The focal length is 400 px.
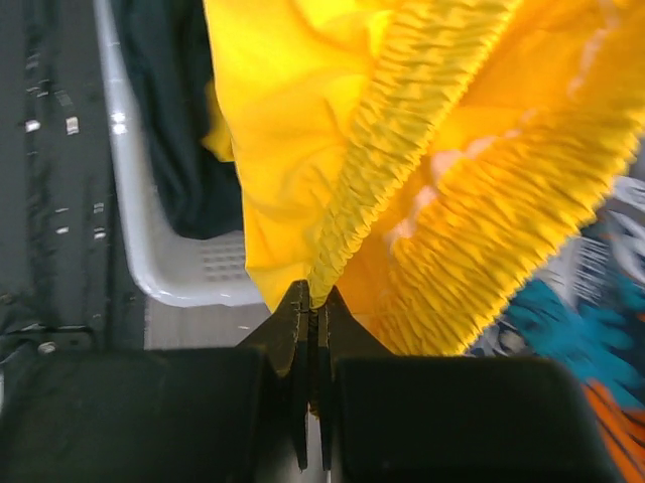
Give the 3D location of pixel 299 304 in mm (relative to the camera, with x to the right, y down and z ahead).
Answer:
(-7, 18, 113)

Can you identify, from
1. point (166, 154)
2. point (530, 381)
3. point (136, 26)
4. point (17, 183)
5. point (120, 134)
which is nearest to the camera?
point (530, 381)

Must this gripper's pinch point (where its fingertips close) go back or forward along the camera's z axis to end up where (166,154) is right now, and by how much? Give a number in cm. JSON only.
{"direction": "forward", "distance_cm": 12.5}

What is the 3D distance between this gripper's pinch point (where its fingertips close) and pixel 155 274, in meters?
0.173

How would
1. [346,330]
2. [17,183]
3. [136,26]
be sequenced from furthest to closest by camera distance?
[17,183] → [136,26] → [346,330]

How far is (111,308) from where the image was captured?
379 mm

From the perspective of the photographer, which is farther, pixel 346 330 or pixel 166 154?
pixel 166 154

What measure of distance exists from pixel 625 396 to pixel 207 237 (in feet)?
1.115

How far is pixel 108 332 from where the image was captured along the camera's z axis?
1.252 feet

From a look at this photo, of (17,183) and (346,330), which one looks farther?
(17,183)

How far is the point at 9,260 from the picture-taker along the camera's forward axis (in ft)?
1.080

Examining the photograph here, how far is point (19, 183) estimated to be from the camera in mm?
318

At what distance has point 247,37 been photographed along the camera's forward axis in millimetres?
143

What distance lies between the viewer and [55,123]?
318 millimetres

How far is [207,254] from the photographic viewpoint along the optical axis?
13.17 inches

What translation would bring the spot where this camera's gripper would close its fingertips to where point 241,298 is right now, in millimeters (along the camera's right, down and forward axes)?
(-61, 26, 155)

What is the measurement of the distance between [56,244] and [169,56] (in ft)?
0.679

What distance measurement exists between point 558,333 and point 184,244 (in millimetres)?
297

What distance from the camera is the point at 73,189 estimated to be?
335mm

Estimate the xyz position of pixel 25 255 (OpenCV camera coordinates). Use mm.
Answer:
(-255, 12, 333)

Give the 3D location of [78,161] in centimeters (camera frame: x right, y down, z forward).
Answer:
(-20.9, -6.8, 33.1)

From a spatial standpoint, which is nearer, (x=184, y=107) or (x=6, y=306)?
(x=184, y=107)

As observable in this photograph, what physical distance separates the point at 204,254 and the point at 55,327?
6.24 inches

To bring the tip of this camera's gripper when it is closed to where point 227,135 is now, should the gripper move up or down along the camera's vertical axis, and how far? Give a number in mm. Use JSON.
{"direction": "up", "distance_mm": 100}

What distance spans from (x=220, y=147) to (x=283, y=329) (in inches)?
9.80

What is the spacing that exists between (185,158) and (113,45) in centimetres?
8.3

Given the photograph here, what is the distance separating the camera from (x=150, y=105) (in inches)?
9.81
